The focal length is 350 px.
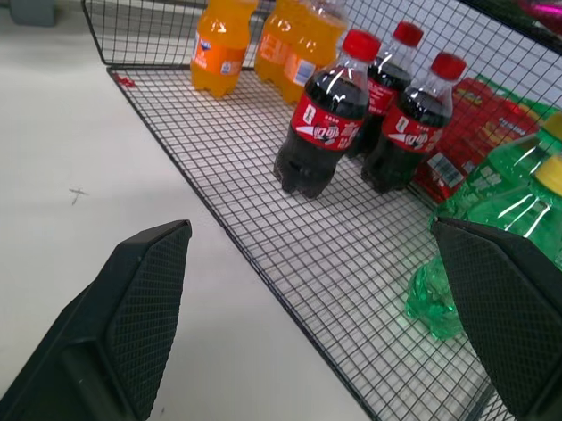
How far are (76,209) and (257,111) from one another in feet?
0.87

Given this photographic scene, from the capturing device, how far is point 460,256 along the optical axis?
8.8 centimetres

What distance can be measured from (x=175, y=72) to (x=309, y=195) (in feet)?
0.82

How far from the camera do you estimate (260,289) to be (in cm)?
26.8

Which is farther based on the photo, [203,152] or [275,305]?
[203,152]

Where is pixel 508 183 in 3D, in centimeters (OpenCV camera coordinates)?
(21.0, -2.5, 32.4)

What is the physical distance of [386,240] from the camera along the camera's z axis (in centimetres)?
36.7

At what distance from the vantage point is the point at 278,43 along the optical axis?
0.48 m

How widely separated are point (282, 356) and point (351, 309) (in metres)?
0.08

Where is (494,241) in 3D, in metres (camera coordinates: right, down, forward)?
(0.047, 0.007, 0.077)

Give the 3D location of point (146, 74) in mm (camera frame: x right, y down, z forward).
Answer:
(-164, -166, 428)

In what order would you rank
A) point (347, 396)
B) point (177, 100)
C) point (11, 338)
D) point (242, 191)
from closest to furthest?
point (11, 338)
point (347, 396)
point (242, 191)
point (177, 100)

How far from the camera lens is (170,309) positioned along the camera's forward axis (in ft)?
0.28

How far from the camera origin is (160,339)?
3.03 inches

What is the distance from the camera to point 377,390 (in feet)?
0.79

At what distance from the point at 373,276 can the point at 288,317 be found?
4.03 inches

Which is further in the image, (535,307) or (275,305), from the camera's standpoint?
(275,305)

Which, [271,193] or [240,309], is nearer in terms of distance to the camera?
[240,309]

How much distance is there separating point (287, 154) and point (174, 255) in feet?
0.87

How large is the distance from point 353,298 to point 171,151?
0.22 meters

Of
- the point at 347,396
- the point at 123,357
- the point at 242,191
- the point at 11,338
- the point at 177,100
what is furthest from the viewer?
the point at 177,100

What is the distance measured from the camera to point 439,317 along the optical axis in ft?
0.92

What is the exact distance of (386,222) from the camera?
391 mm
